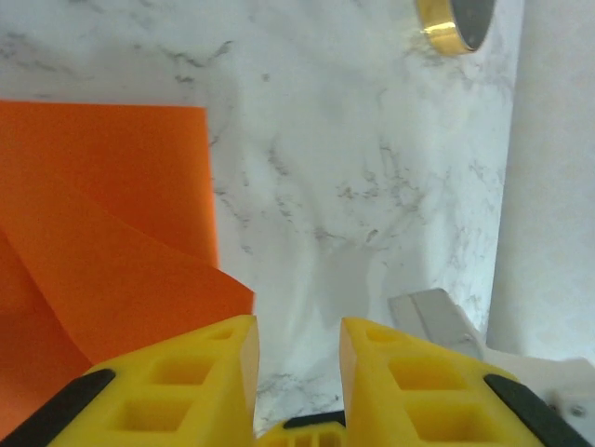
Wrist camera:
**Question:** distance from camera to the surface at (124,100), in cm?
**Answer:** 10.8 cm

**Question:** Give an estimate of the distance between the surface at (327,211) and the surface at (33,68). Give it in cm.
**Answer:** 13.9 cm

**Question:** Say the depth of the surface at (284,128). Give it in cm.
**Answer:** 16.3 cm

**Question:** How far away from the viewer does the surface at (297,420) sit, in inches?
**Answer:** 6.7 in

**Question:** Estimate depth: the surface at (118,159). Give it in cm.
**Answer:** 10.7 cm

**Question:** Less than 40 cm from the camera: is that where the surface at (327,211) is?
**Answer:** Yes

